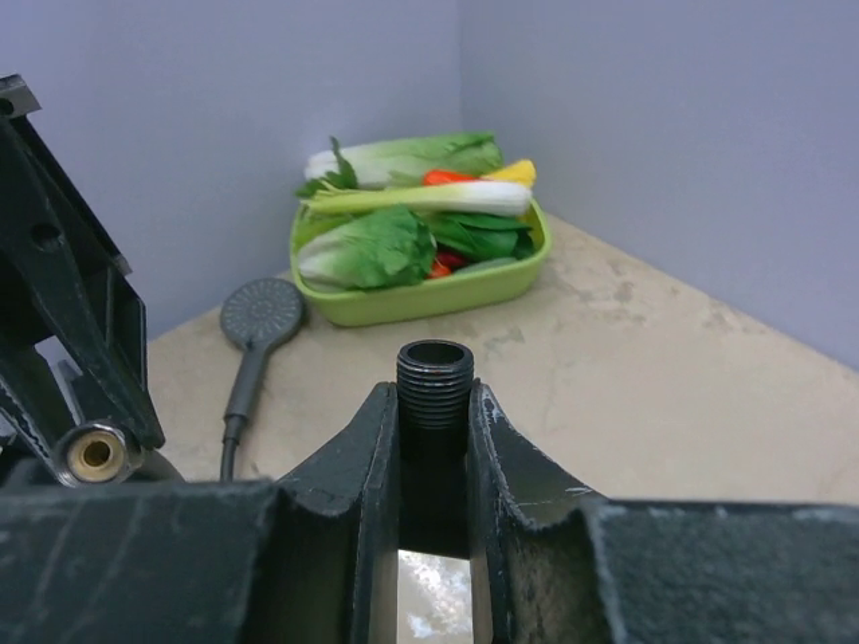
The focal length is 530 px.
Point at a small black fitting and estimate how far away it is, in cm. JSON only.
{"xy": [434, 368], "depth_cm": 12.8}
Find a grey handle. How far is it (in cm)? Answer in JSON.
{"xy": [248, 379], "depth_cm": 65.2}
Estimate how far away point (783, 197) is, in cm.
59.3
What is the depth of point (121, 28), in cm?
58.1
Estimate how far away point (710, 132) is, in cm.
62.3
